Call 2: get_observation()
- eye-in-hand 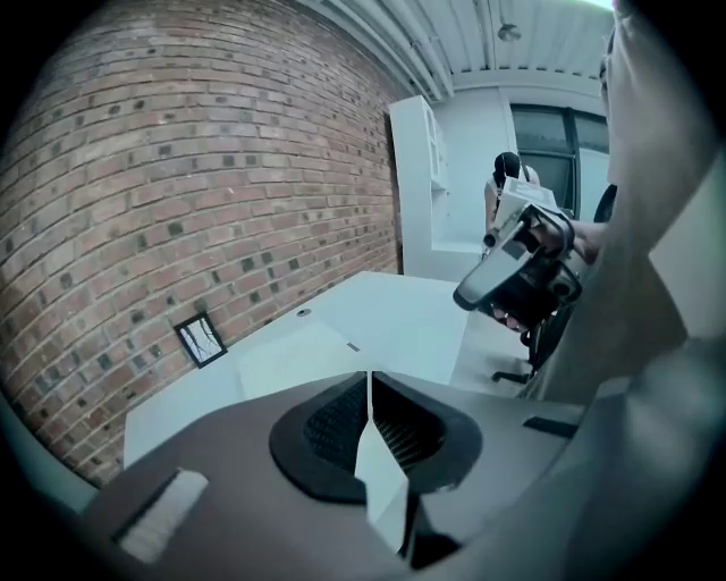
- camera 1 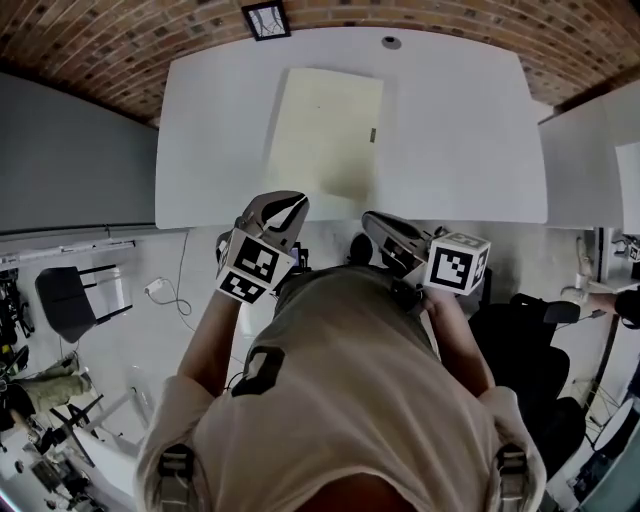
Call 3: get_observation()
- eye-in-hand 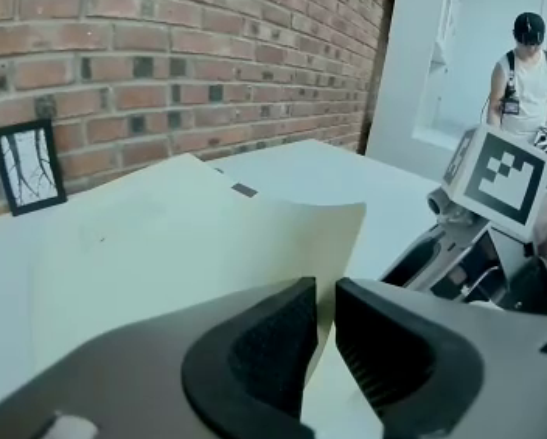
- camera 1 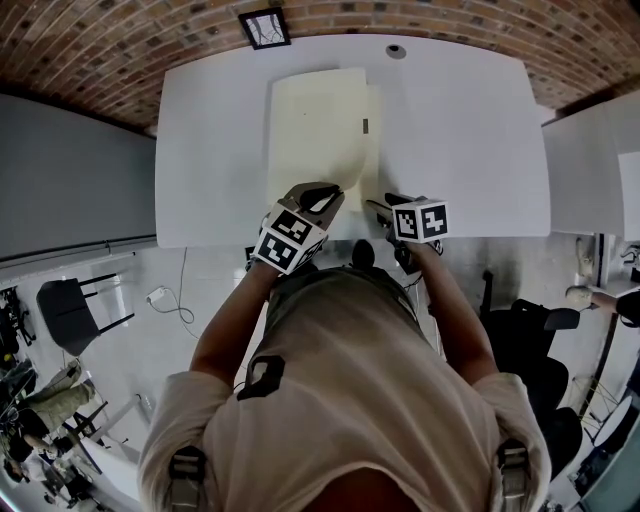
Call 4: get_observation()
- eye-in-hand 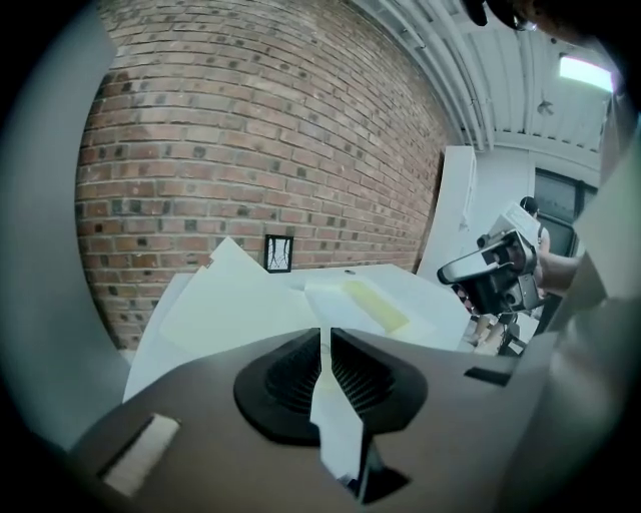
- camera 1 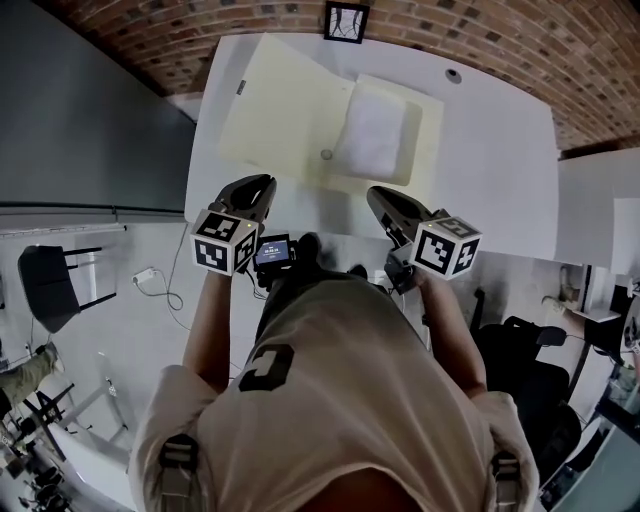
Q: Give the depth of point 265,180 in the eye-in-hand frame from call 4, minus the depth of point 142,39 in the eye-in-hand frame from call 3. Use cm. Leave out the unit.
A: 12.7
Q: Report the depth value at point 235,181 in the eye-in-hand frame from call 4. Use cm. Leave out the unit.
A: 43.5
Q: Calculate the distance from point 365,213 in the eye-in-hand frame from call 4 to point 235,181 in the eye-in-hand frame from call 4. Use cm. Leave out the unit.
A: 63.7
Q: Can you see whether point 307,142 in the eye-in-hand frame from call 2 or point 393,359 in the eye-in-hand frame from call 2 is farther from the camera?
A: point 307,142 in the eye-in-hand frame from call 2
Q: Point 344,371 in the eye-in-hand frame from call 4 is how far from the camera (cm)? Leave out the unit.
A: 8.8
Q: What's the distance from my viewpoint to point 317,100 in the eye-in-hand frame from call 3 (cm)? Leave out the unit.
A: 82.9
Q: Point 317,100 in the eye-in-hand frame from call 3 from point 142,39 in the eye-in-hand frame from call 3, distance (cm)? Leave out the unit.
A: 65.9
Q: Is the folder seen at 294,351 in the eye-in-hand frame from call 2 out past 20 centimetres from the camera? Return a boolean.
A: True
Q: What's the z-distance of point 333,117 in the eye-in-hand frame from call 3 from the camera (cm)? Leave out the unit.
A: 95.8
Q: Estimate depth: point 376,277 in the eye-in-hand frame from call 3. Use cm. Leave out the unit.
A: 31.4
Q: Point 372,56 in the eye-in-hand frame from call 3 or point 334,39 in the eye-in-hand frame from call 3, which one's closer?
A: point 334,39 in the eye-in-hand frame from call 3
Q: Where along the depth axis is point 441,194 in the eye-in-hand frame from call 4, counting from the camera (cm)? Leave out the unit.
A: 113.7
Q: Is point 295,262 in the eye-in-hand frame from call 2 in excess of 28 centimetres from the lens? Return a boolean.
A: True
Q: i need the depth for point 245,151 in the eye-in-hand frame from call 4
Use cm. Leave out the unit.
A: 41.6
